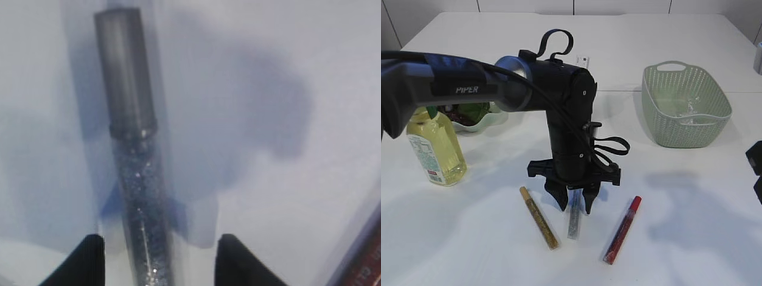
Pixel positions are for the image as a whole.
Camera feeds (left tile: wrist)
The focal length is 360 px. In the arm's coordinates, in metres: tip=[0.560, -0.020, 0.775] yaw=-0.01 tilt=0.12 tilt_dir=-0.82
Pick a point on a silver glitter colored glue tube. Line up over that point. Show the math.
Silver glitter colored glue tube: pixel (133, 155)
Spot straight below the gripper: (160, 258)
Error right in the image ≈ -0.008 m
Error up in the image ≈ 0.038 m
Image right, in the arm's axes = (cos(yaw), sin(yaw)) = (cos(-0.01), sin(-0.01)) = (1.000, -0.010)
Image up, in the arm's axes = (-sin(yaw), cos(yaw)) = (0.010, 1.000)
Move = error right × image right + error up × image up = -0.008 × (1.000, -0.010) + 0.038 × (0.010, 1.000) = (-0.008, 0.038) m
Target = tip + move = (0.560, -0.020) + (-0.008, 0.038) = (0.552, 0.018) m
Distance to move = √((-0.008)² + 0.038²) = 0.039 m
Lined up before the move (within 0.02 m)? 0.039 ≥ 0.02, so no
